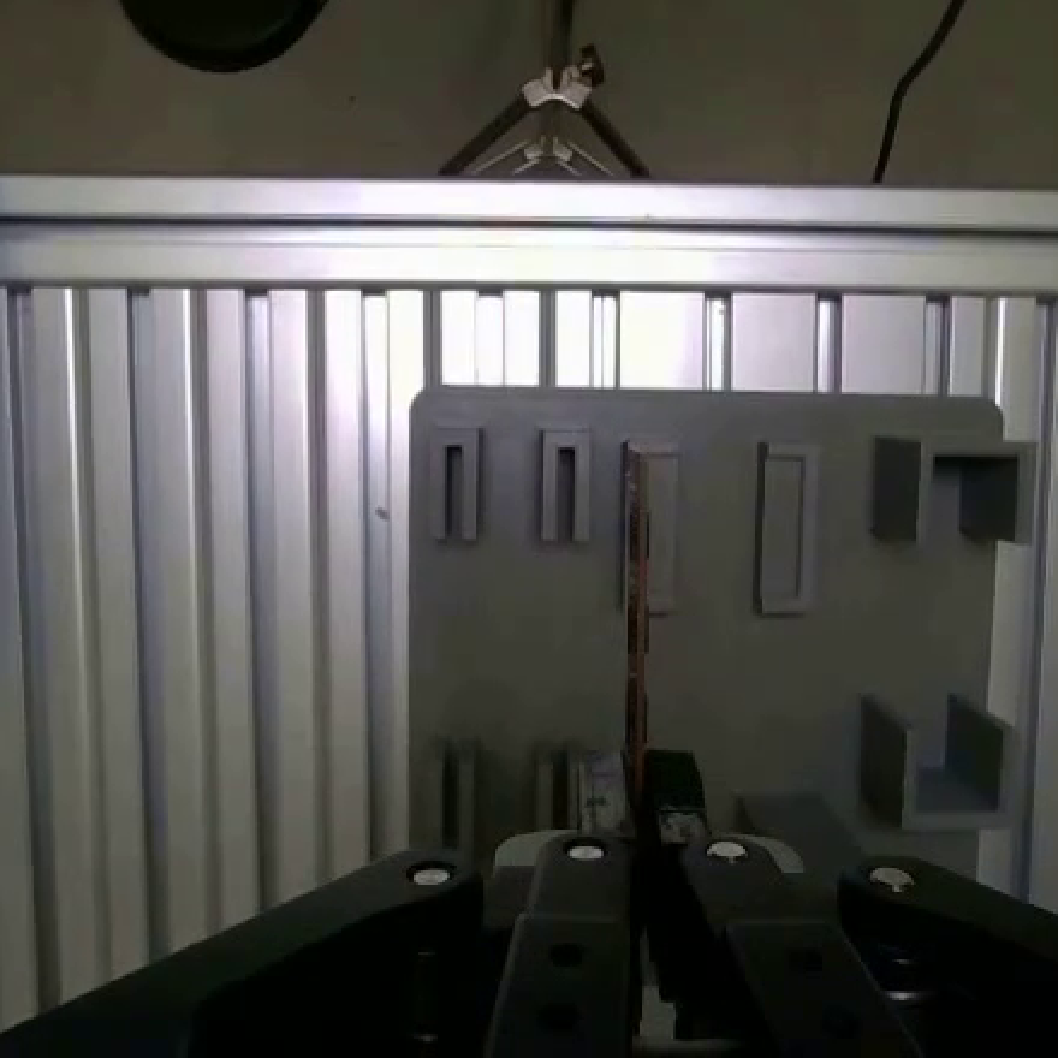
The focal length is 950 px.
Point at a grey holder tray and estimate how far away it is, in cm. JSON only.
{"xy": [828, 530], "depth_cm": 33.0}
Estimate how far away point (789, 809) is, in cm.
32.9
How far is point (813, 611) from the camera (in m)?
0.332
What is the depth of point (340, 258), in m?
0.322
